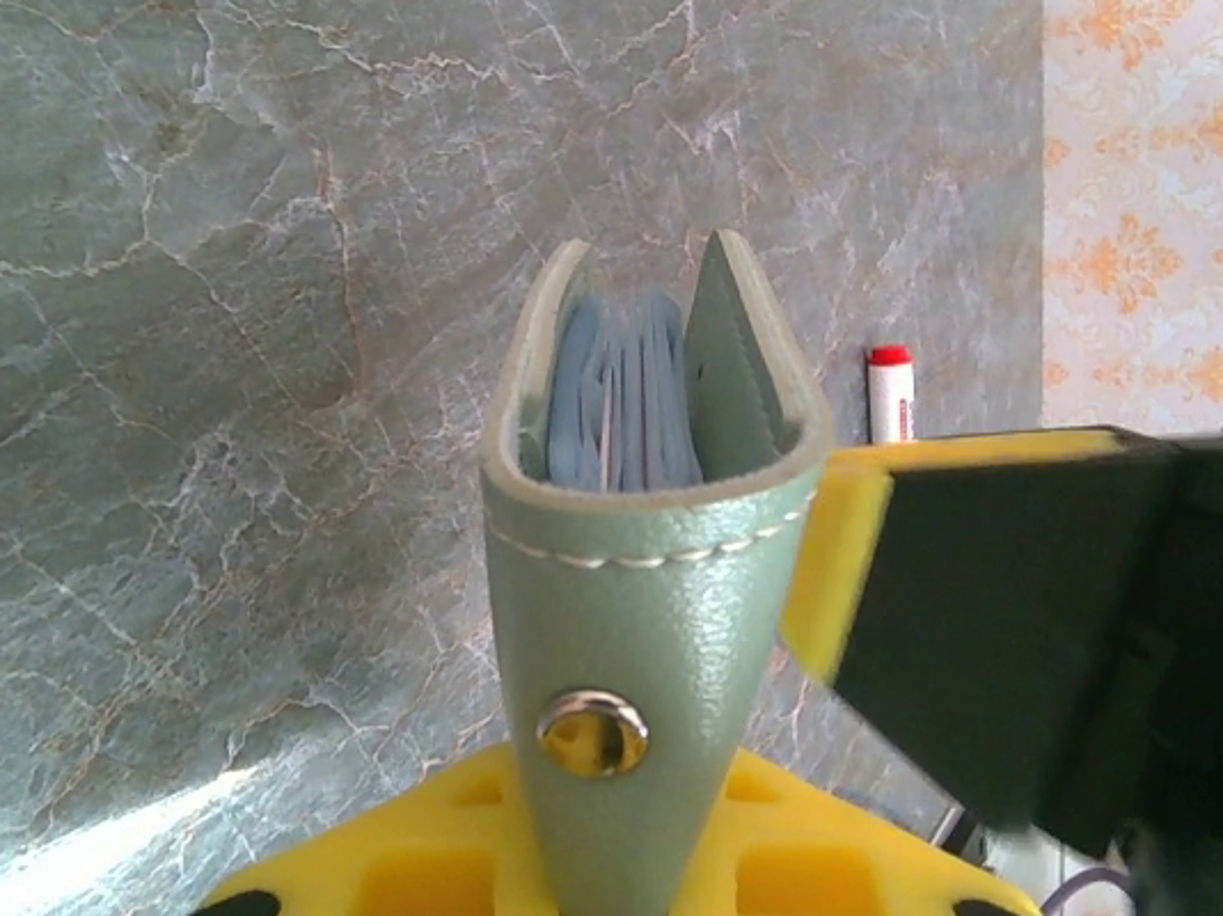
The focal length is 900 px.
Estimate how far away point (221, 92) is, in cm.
13.6
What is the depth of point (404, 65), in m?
0.162
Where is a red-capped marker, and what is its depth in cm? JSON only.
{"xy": [889, 362], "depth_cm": 32.2}
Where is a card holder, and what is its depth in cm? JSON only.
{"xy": [635, 596], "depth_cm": 5.1}
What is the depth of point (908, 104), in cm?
34.6
